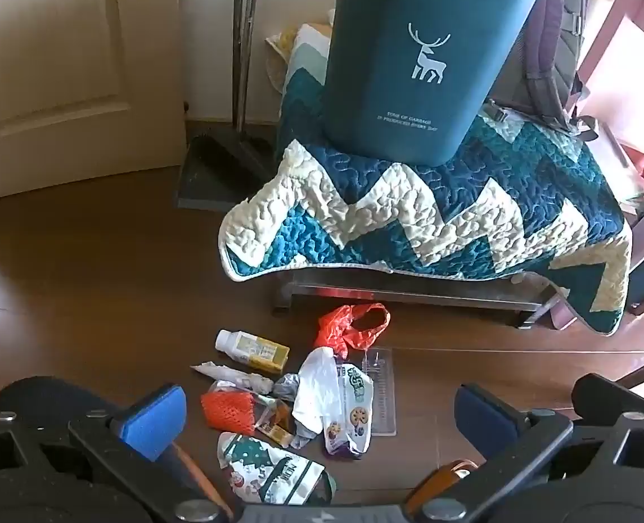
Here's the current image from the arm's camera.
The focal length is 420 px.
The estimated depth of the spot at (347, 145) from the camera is 54.3 cm.
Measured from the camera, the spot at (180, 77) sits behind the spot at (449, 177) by 25.4 cm.
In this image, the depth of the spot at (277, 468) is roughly 61.6 cm.
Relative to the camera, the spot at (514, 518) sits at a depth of 5.2 cm.
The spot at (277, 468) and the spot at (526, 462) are 63.0 cm apart.
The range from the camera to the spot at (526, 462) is 6.9 cm.
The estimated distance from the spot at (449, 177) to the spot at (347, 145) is 15.0 cm.
